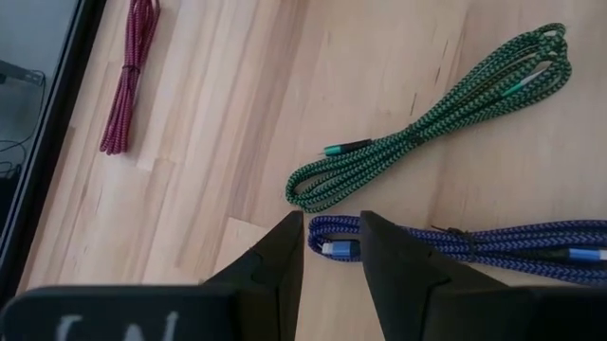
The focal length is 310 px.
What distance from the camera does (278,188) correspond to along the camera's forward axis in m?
0.22

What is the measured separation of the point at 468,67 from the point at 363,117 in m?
0.07

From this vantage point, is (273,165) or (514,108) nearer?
(514,108)

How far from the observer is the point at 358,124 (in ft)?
0.66

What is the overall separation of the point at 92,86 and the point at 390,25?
325mm

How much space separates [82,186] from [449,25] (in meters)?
0.36

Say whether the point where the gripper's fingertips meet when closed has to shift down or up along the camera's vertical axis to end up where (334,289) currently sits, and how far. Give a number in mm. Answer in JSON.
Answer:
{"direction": "down", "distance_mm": 52}

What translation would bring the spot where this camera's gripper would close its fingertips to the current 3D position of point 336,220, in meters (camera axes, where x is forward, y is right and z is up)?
(0.070, 0.007, -0.008)

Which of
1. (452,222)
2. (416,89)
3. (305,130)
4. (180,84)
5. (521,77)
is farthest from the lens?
(180,84)

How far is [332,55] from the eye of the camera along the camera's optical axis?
21.7 cm

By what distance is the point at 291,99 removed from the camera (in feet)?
0.74

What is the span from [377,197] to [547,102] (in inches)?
3.98

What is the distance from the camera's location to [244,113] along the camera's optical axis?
242mm

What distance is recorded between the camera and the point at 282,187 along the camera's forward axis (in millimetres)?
216

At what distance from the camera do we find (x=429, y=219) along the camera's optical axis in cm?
17.2

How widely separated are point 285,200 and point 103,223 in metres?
0.20

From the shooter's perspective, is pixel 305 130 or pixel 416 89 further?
pixel 305 130

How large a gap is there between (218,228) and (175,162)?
0.08 meters

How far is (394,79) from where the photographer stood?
0.20 m

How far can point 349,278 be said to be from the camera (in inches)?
7.29

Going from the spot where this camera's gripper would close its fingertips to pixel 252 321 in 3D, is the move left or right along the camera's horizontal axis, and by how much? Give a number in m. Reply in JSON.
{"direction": "left", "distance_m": 0.018}

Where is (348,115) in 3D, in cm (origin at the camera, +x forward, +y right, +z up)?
(20.4, 2.8, 3.9)

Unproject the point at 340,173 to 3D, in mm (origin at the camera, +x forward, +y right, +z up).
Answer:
(192, 21, 0)

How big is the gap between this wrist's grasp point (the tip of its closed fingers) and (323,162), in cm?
8.7

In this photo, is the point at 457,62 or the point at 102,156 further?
the point at 102,156

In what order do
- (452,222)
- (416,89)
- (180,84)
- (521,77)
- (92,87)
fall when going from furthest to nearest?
(92,87) → (180,84) → (416,89) → (452,222) → (521,77)

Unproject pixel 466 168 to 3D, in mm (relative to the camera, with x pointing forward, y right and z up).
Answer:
(169, 89, 3)
